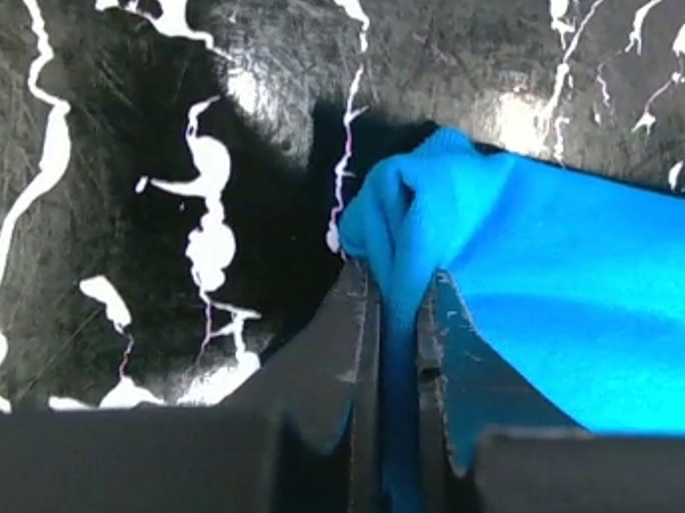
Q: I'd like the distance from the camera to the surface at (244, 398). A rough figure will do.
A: 9 centimetres from the camera.
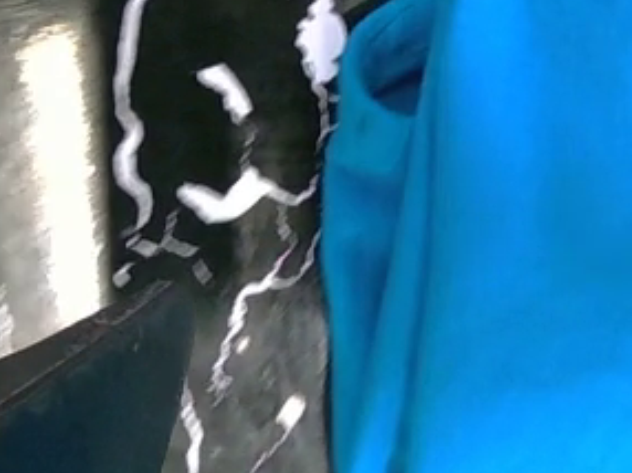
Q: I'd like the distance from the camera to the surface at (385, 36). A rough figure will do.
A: 15 centimetres from the camera.
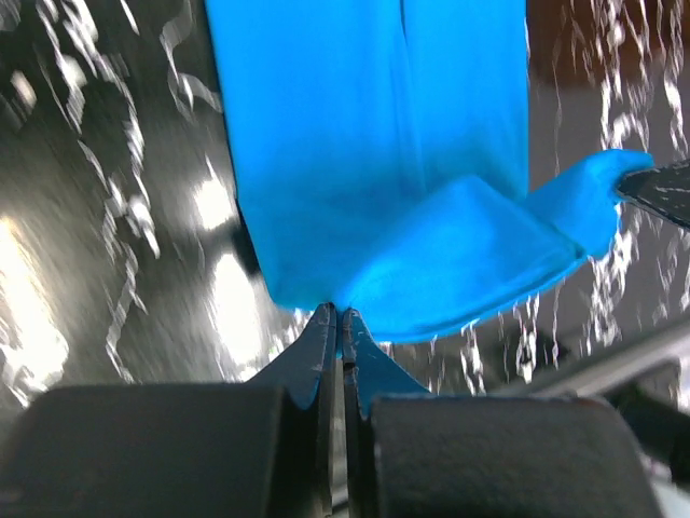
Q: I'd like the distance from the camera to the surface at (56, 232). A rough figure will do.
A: 20 centimetres from the camera.
